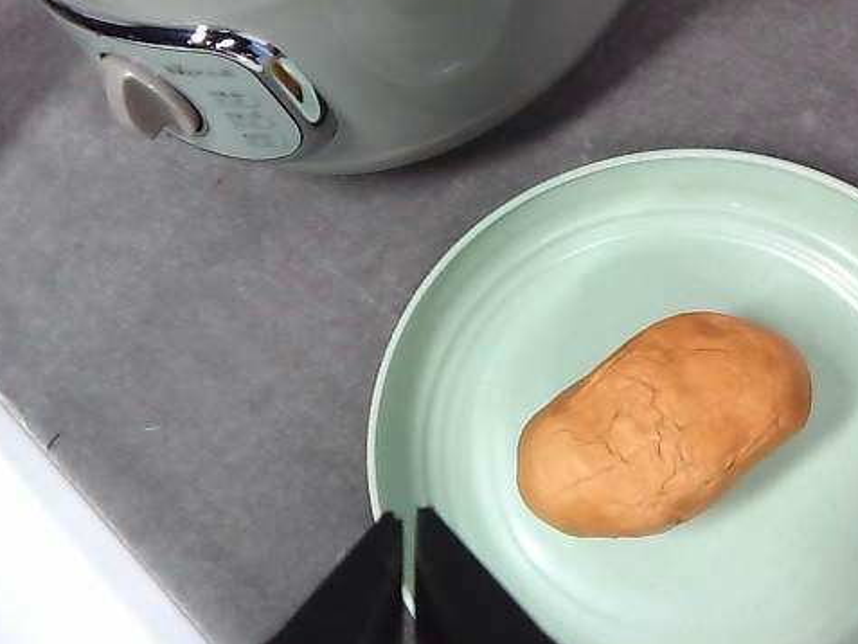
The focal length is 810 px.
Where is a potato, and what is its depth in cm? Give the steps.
Location: (644, 443)
Edges: (544, 519), (781, 336)
Apparent size = √((781 - 544)² + (519 - 336)²) = 299 px
True size ≈ 8.7 cm
Distance = focal length × true size / apparent size = 810 × 8.7 / 299 = 23.6 cm
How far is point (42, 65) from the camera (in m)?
0.444
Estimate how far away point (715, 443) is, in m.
0.228
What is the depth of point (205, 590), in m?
0.325
